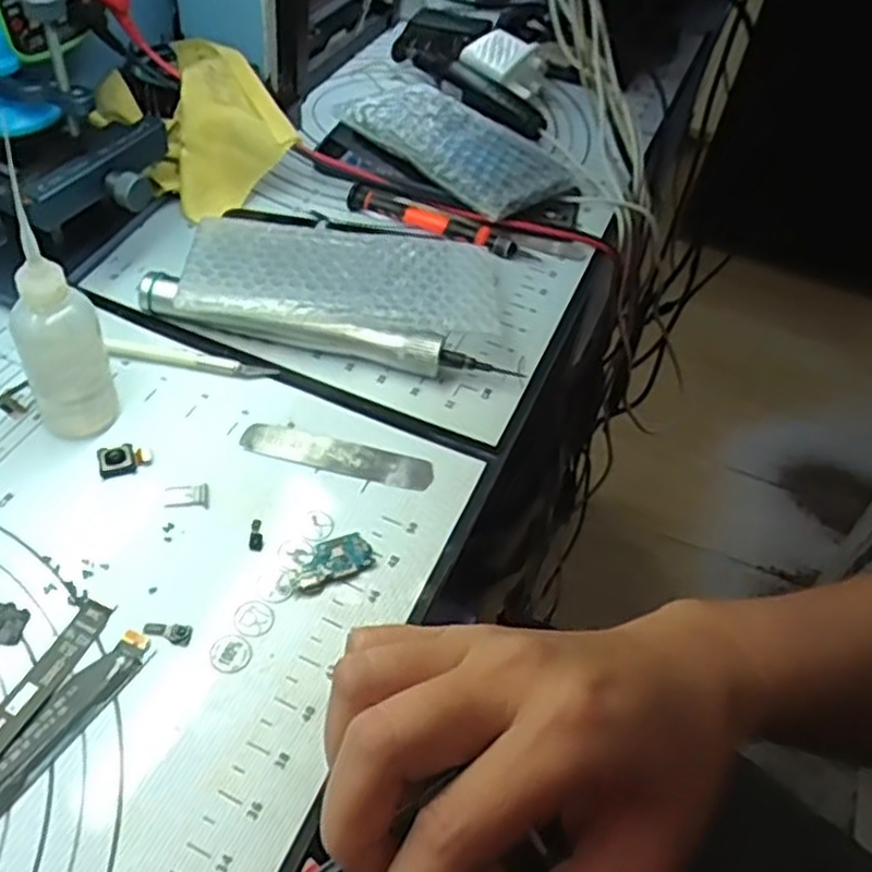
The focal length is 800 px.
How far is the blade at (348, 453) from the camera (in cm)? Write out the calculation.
Edge pixels: (243, 433), (434, 479)
True size across the line of sight ≈ 9.7 cm
Size in pixels = √((434 - 243)² + (479 - 433)²) = 196 px
Distance from the camera = focal length × true size / size in pixels = 800 × 9.7 / 196 = 39.6 cm
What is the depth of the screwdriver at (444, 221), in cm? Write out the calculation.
Edge pixels: (348, 194), (519, 248)
True size across the line of sight ≈ 11.6 cm
Size in pixels = √((519 - 348)² + (248 - 194)²) = 179 px
Distance from the camera = focal length × true size / size in pixels = 800 × 11.6 / 179 = 51.8 cm
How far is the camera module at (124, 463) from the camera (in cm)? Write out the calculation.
Edge pixels: (98, 465), (151, 454)
True size across the line of sight ≈ 2.6 cm
Size in pixels = √((151 - 98)² + (465 - 454)²) = 54 px
Distance from the camera = focal length × true size / size in pixels = 800 × 2.6 / 54 = 38.5 cm
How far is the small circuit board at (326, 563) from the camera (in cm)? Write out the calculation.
Edge pixels: (287, 582), (373, 549)
True size across the line of sight ≈ 4.1 cm
Size in pixels = √((373 - 287)² + (582 - 549)²) = 92 px
Distance from the camera = focal length × true size / size in pixels = 800 × 4.1 / 92 = 35.7 cm
